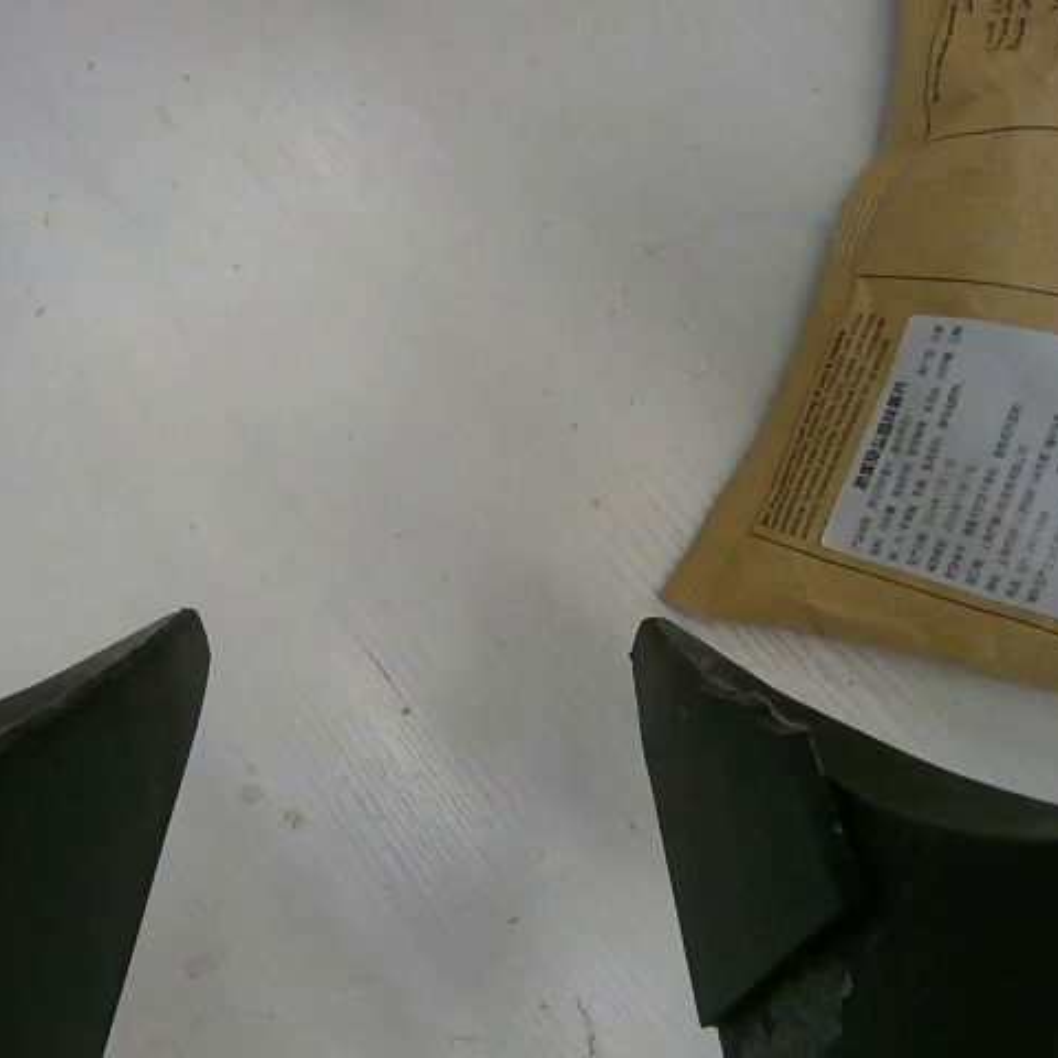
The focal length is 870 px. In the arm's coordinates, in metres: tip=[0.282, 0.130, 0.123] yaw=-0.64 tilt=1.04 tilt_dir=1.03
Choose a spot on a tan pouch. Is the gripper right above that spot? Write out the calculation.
Tan pouch: pixel (1008, 400)
Going straight down, the gripper lands at: (491, 649)
Offset right in the picture: about 0.122 m
Offset up in the picture: about 0.055 m
Picture right, in the arm's axes = (cos(yaw), sin(yaw)) = (cos(-0.64), sin(-0.64)) = (0.802, -0.597)
Picture up, in the arm's axes = (-sin(yaw), cos(yaw)) = (0.597, 0.802)
Move = offset right * picture right + offset up * picture up = 0.122 * (0.802, -0.597) + 0.055 * (0.597, 0.802) = (0.131, -0.029) m
Target = tip + move = (0.282, 0.130) + (0.131, -0.029) = (0.413, 0.101) m
Length of the move = sqrt(0.131^2 + (-0.029)^2) = 0.134 m
Lined up (within 0.02 m)? 0.134 >= 0.02, so no
